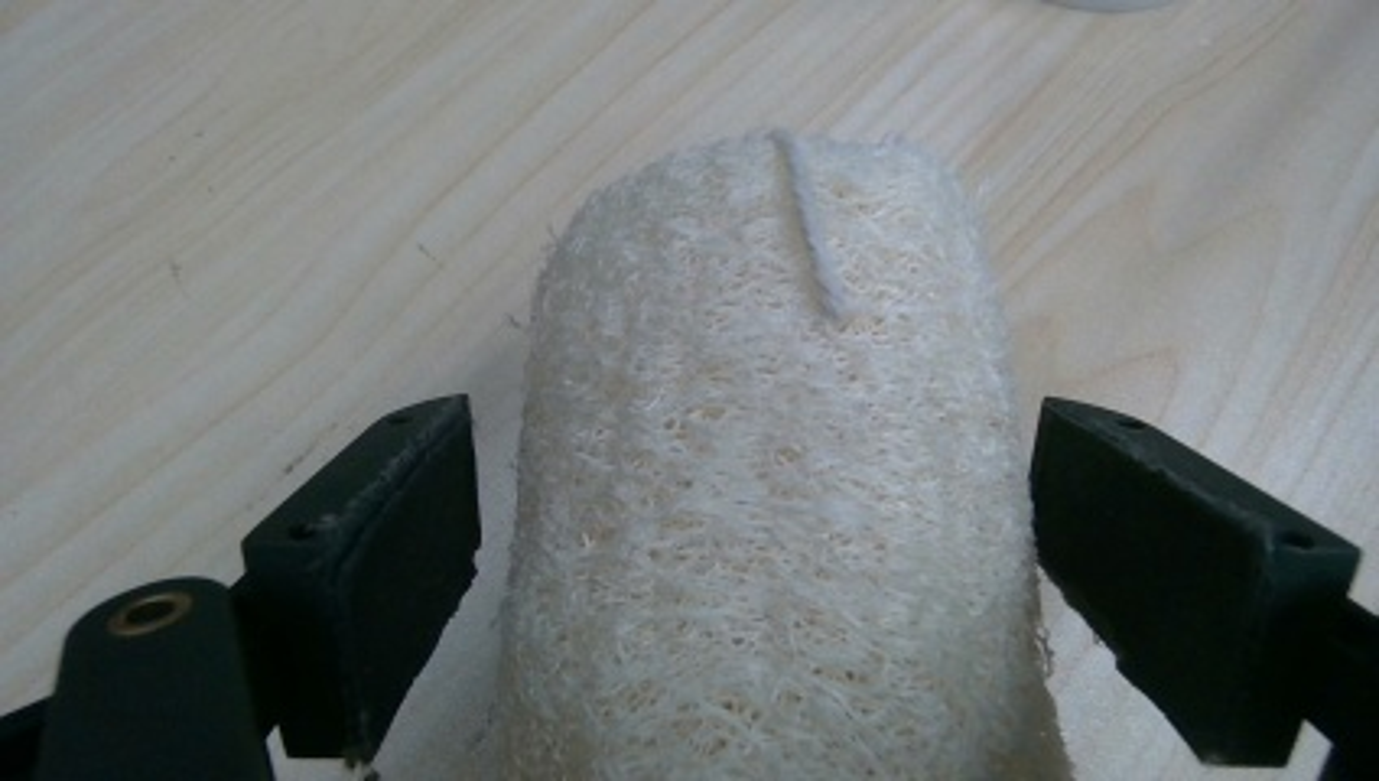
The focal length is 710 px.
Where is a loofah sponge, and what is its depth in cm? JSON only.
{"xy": [772, 613], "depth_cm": 6.3}
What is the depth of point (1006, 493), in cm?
7.4
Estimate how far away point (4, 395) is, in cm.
13.8
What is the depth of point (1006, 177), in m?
0.15
